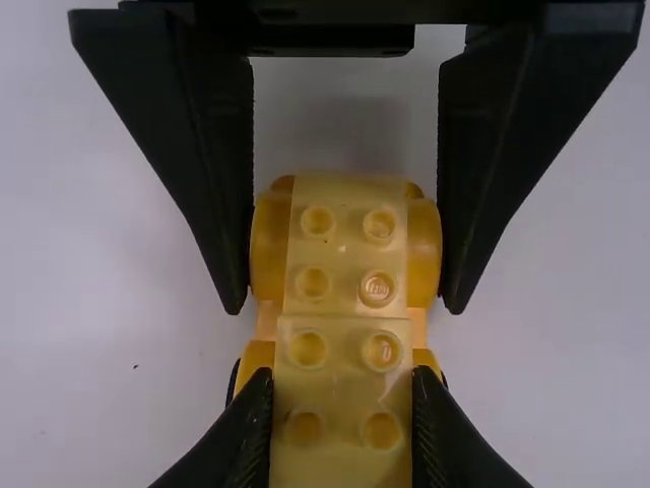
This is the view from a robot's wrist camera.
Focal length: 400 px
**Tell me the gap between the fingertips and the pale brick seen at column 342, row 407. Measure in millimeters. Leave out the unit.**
7

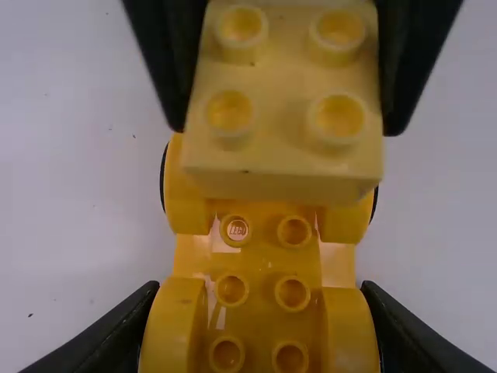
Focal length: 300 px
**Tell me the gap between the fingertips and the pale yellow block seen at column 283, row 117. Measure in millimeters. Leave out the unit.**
64

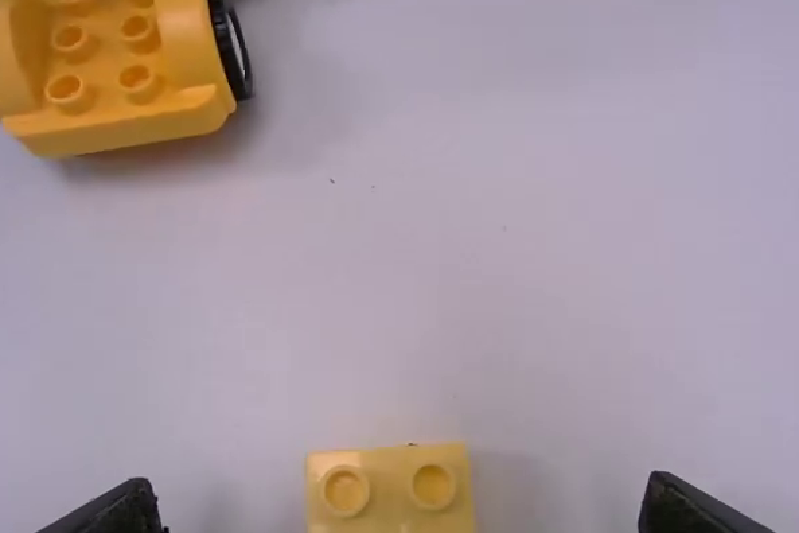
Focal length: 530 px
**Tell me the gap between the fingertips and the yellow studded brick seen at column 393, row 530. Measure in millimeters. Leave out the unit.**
5

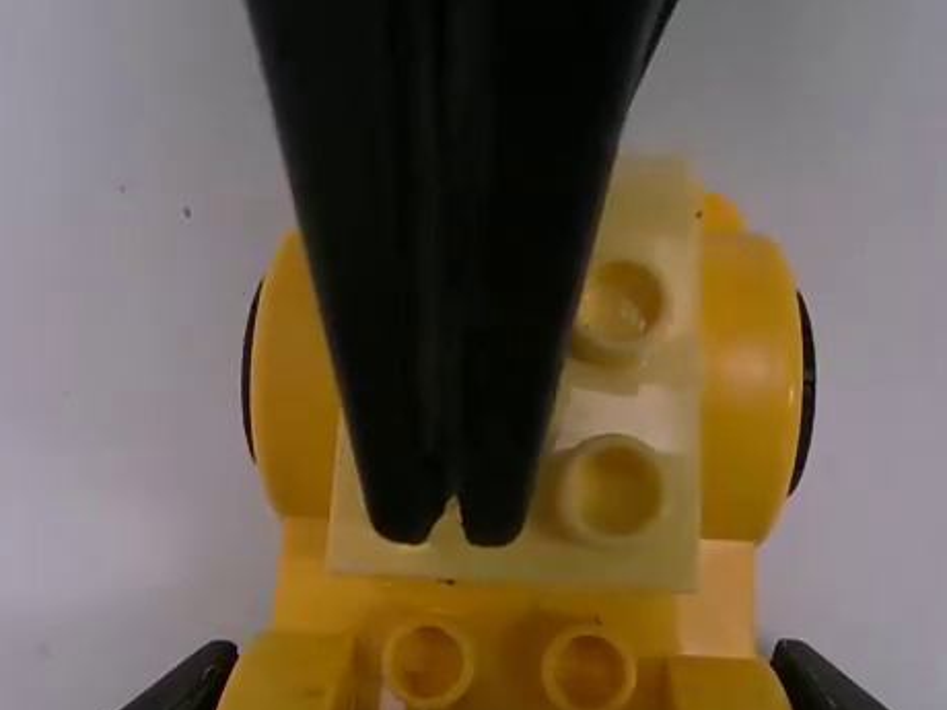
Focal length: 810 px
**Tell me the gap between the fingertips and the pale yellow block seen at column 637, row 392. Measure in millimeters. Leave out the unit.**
44

